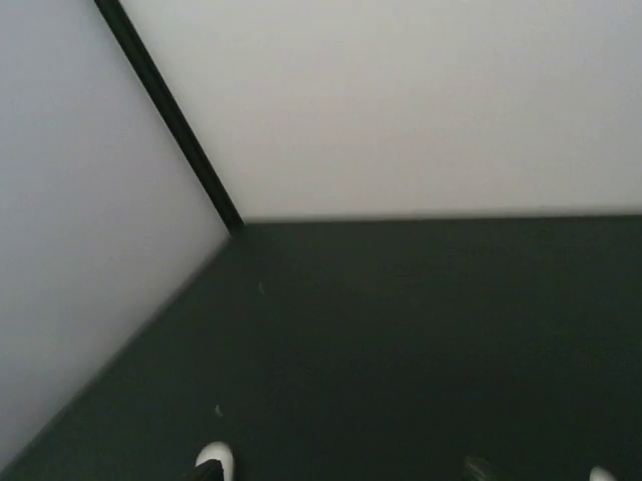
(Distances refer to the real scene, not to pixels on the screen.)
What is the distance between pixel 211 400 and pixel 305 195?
0.433m

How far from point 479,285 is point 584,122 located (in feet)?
0.792

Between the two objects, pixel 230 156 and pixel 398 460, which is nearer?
pixel 398 460

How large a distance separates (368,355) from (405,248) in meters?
0.203

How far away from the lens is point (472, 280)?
0.548 metres

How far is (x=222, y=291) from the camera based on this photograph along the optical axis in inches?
29.65

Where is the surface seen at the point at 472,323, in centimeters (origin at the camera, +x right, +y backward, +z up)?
(17.5, -49.2, -9.5)

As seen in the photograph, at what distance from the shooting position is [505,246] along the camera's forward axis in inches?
22.70

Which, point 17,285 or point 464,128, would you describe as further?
point 17,285

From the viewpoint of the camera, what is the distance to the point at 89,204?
0.760m

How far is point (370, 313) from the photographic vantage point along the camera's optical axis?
57.0cm

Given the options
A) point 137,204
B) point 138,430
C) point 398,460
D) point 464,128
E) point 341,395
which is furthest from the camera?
point 137,204

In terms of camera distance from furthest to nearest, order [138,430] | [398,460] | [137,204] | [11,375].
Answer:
[137,204] > [11,375] > [138,430] > [398,460]

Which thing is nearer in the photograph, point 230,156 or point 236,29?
point 236,29

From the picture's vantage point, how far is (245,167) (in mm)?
887

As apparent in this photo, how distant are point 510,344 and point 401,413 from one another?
0.136 m

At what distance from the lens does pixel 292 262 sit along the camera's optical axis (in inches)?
29.34

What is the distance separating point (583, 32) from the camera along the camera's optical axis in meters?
0.472

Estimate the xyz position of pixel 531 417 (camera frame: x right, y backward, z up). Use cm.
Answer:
(19.0, -38.3, -16.0)

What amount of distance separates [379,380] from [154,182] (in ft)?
2.005

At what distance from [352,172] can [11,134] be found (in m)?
0.534

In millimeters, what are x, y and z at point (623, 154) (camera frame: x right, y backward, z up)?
(382, -533, 108)

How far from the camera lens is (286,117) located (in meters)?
0.750
